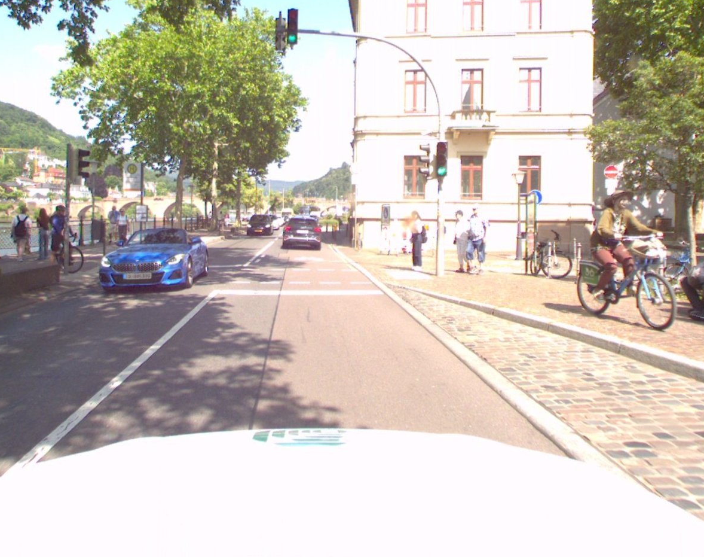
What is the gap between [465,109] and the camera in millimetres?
28017

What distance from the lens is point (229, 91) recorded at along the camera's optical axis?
2843cm

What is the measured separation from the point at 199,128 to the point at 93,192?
449 inches

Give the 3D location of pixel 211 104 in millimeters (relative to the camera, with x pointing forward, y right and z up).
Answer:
(29189, -7464, 9044)

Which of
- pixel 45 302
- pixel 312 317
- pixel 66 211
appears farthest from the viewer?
pixel 66 211

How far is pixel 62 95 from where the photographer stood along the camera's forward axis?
28.8m

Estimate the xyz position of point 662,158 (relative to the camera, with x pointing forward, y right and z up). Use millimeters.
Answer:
(12505, 6323, 2480)

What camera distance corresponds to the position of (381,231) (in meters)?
28.6

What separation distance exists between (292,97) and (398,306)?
24550 mm

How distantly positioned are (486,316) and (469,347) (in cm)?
212

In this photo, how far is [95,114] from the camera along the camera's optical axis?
2979cm

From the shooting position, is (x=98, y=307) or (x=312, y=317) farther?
(x=98, y=307)

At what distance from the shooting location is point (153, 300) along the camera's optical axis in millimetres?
10583

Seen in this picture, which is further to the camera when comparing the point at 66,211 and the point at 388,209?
the point at 388,209

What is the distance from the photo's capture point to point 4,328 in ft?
26.2

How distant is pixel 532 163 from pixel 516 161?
84cm

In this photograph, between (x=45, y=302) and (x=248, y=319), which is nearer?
(x=248, y=319)

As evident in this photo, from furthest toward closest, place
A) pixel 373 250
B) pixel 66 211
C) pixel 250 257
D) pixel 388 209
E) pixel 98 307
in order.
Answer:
pixel 373 250, pixel 388 209, pixel 250 257, pixel 66 211, pixel 98 307

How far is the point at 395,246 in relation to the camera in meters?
24.5

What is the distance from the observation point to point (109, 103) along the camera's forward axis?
31.2 meters

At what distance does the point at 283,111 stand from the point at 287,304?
2362cm

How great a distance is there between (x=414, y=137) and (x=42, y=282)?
20148 millimetres

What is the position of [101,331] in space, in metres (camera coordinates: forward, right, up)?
(7.62, -3.40, -0.71)
